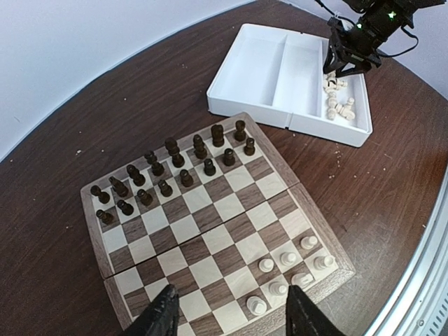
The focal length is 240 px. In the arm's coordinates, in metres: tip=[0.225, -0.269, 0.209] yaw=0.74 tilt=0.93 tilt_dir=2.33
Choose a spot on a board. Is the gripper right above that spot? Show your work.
Board: at (201, 239)
Going straight down, the gripper lands at: (237, 295)
Offset right in the picture: about -0.043 m
Offset up in the picture: about 0.067 m
Picture right, in the arm's axes = (cos(yaw), sin(yaw)) = (cos(0.74), sin(0.74)) = (0.738, 0.674)
Picture up, in the arm's axes = (-sin(yaw), cos(yaw)) = (-0.674, 0.738)
Move = offset right * picture right + offset up * picture up = -0.043 * (0.738, 0.674) + 0.067 * (-0.674, 0.738) = (-0.077, 0.020) m
Target = tip + move = (0.225, -0.269) + (-0.077, 0.020) = (0.148, -0.249) m
Length of the move = sqrt((-0.077)^2 + 0.020^2) = 0.080 m
Lined up (within 0.02 m)? 0.080 >= 0.02, so no
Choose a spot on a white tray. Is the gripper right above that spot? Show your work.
White tray: at (269, 77)
Going straight down, the gripper lands at: (237, 295)
Offset right in the picture: about 0.068 m
Offset up in the picture: about 0.380 m
Picture right, in the arm's axes = (cos(yaw), sin(yaw)) = (cos(0.74), sin(0.74)) = (0.738, 0.674)
Picture up, in the arm's axes = (-sin(yaw), cos(yaw)) = (-0.674, 0.738)
Move = offset right * picture right + offset up * picture up = 0.068 * (0.738, 0.674) + 0.380 * (-0.674, 0.738) = (-0.206, 0.326) m
Target = tip + move = (0.225, -0.269) + (-0.206, 0.326) = (0.019, 0.057) m
Length of the move = sqrt((-0.206)^2 + 0.326^2) = 0.386 m
Lined up (within 0.02 m)? 0.386 >= 0.02, so no
